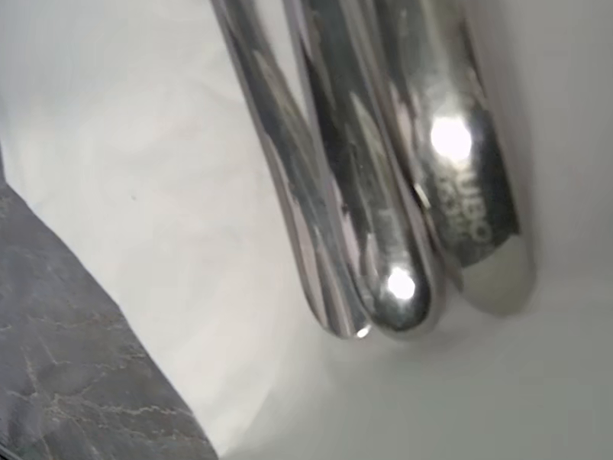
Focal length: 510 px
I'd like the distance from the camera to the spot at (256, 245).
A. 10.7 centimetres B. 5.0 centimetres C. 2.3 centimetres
A. 10.7 centimetres
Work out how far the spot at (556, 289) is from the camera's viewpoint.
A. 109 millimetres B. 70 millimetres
B. 70 millimetres
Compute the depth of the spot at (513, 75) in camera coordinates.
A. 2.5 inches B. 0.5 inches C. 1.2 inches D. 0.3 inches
A. 2.5 inches
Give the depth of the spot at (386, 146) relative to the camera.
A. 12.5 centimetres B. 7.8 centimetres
B. 7.8 centimetres
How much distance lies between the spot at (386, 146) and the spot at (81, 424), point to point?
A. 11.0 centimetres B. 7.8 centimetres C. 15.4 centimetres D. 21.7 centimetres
D. 21.7 centimetres
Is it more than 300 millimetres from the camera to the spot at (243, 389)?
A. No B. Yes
A. No
